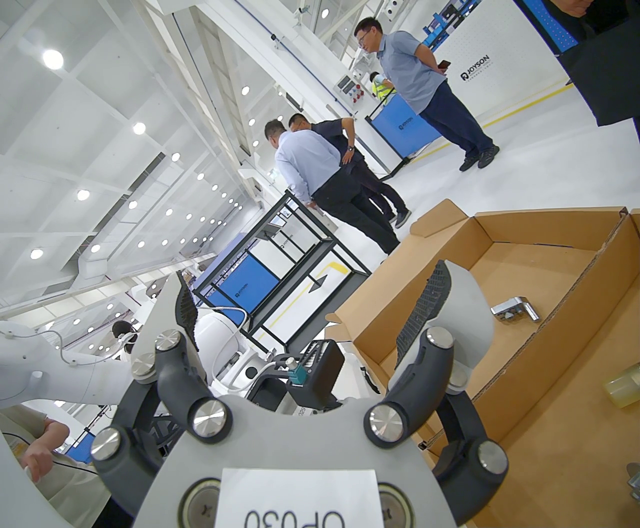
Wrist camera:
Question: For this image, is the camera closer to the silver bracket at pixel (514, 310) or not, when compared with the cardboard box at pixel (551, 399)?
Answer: No

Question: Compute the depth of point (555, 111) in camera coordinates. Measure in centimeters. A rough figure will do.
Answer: 180 cm

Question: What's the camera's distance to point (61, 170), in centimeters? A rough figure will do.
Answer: 307 cm

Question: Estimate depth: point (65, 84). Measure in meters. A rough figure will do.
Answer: 2.44 m

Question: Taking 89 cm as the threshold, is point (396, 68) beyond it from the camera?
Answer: Yes

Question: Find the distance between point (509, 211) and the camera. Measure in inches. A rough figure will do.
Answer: 14 in

